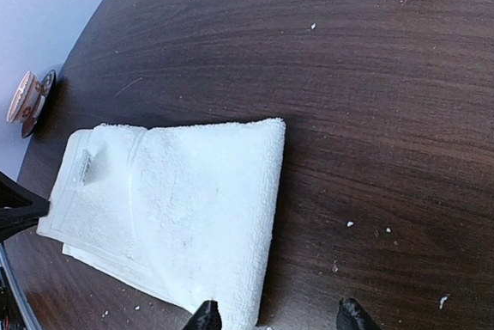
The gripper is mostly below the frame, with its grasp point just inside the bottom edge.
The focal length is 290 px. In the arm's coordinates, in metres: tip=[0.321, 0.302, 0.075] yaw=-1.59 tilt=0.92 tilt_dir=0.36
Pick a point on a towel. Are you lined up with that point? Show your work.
Towel: pixel (167, 211)
Spot straight below the gripper: (329, 299)
Error right in the picture ≈ -0.099 m
Error up in the picture ≈ 0.055 m
Picture right, in the arm's axes = (cos(yaw), sin(yaw)) = (cos(-1.59), sin(-1.59)) = (-0.019, -1.000)
Picture up, in the arm's axes = (-sin(yaw), cos(yaw)) = (1.000, -0.019)
Move = error right · picture right + error up · picture up = -0.099 · (-0.019, -1.000) + 0.055 · (1.000, -0.019) = (0.057, 0.098) m
Target = tip + move = (0.321, 0.302) + (0.057, 0.098) = (0.378, 0.400) m
Length of the move = √(0.057² + 0.098²) = 0.113 m
Lined up (within 0.02 m)? 0.113 ≥ 0.02, so no
